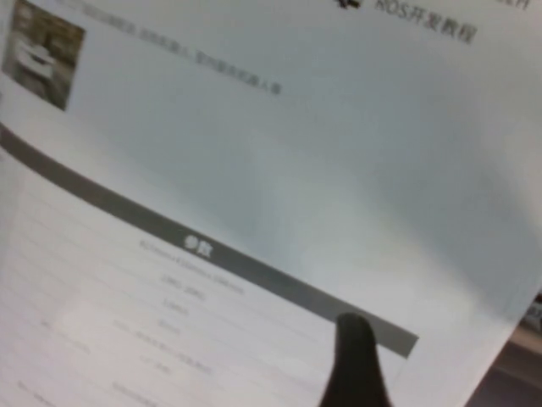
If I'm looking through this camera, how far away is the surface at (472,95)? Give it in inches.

Somewhere near 5.1 in.

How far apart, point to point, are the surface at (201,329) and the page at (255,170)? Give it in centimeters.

5.8 cm

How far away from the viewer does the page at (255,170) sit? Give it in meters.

0.155 m, roughly.

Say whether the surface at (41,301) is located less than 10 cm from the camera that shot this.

No

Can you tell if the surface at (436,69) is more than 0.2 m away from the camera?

No

